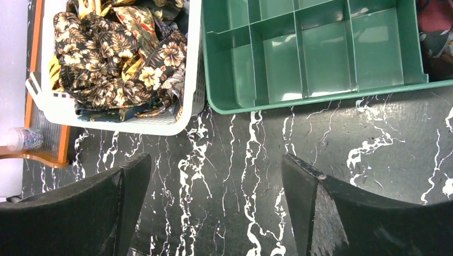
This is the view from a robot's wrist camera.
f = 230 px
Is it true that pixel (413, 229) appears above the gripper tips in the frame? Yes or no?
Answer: No.
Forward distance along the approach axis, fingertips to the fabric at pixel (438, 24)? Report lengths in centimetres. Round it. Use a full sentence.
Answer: Counting only the direction the gripper points, the fabric at pixel (438, 24) is ahead of the jaw tips by 17 centimetres.
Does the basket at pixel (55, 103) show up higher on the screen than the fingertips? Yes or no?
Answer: Yes.
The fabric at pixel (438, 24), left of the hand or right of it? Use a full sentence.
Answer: To grasp the fabric at pixel (438, 24), the jaws have to slide right.
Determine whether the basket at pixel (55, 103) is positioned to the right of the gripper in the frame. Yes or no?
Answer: No
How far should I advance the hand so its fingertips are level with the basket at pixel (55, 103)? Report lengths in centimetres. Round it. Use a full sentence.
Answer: The approach-axis offset between the TCP and the basket at pixel (55, 103) is 25 centimetres.
